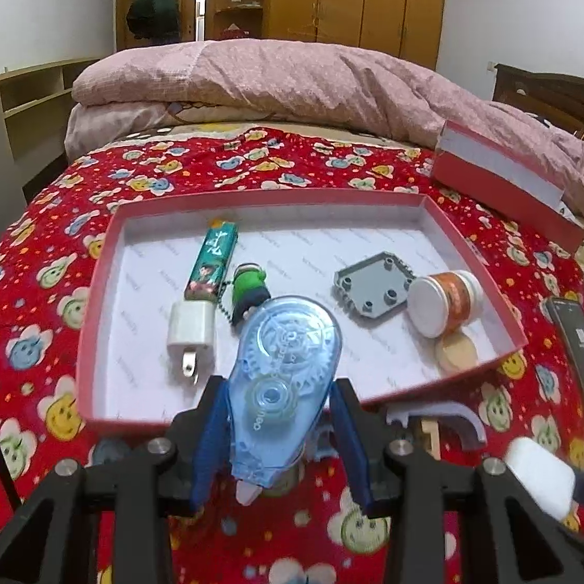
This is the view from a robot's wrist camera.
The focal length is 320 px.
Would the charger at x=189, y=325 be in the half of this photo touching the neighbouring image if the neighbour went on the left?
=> Yes
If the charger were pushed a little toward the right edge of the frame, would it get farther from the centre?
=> No
